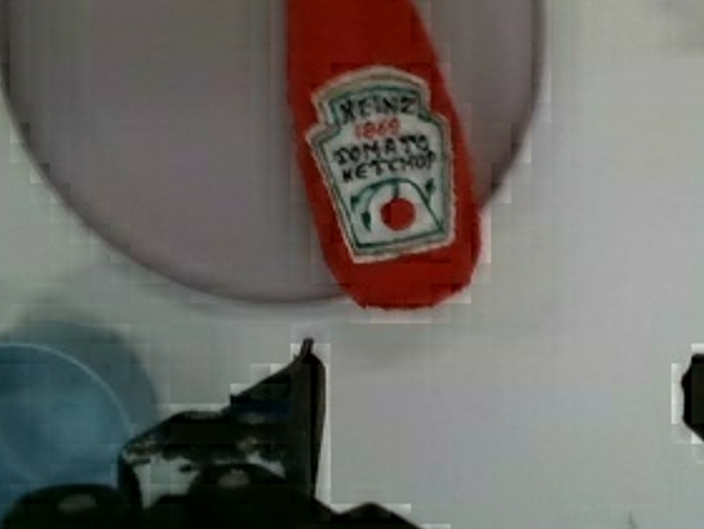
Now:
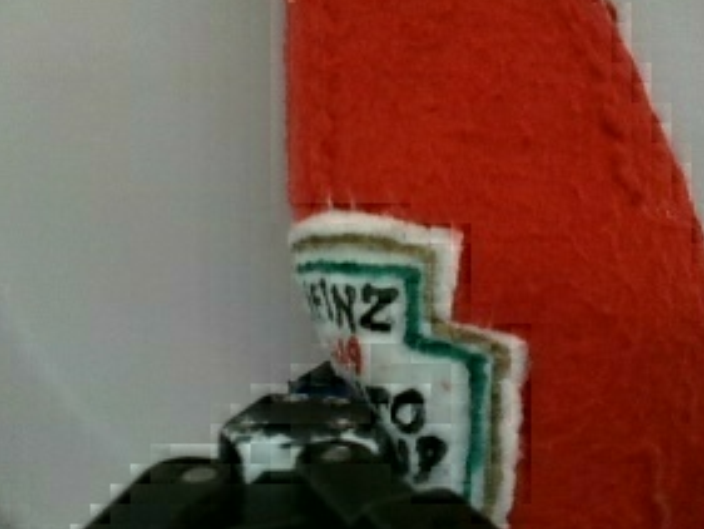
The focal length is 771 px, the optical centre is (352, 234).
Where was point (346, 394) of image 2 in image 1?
on the gripper
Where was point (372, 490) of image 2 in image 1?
on the gripper
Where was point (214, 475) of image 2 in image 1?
on the gripper
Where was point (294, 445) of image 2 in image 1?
on the gripper
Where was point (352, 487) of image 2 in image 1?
on the gripper
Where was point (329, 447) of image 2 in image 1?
on the gripper
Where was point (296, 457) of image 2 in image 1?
on the gripper
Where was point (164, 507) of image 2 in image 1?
on the gripper
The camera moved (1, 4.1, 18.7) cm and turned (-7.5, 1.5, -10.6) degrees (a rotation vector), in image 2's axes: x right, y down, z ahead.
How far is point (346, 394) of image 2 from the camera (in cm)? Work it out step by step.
In image 1: it moves with the camera, so can't triangulate
Depth by eye ≈ 13.2 cm
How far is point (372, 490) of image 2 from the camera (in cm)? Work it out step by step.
In image 1: it moves with the camera, so can't triangulate
Depth by eye ≈ 9.8 cm
